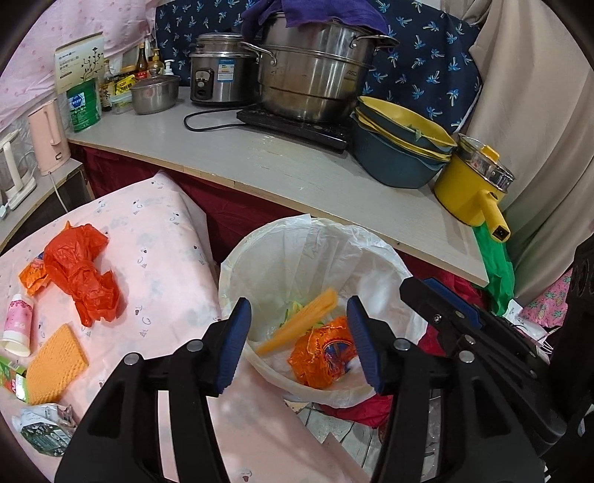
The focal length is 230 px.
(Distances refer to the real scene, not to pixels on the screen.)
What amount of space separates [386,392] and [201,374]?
0.205ft

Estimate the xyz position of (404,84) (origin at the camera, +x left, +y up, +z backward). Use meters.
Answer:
(-0.354, 0.522, -0.566)

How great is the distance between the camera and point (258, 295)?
1.234ft

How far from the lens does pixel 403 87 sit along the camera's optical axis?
1.890 feet

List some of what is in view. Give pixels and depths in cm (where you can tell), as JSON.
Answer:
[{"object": "pink tablecloth", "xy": [163, 237], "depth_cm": 28.5}, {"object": "orange plastic bag", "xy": [84, 275]}, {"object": "green carton", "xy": [13, 377]}, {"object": "crushed grey packet", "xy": [43, 433]}, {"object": "orange wrapper", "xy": [321, 355], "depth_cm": 30.8}, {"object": "small pink tube", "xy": [18, 321]}]

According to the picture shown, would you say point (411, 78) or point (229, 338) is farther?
point (411, 78)

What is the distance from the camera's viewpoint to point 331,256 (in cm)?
36.8

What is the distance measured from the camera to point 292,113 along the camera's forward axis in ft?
1.550

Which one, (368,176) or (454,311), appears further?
(368,176)

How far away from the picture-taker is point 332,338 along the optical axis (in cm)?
33.5

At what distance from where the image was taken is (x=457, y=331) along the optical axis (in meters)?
0.085

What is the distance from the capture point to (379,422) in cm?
64.0

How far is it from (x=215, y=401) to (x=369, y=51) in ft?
2.118

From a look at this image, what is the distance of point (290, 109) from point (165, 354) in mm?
518

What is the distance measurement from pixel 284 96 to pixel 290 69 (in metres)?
0.069

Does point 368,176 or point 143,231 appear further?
point 368,176

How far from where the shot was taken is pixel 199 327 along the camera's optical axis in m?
0.216

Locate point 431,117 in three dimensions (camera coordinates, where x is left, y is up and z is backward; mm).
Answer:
(-417, 386, -545)
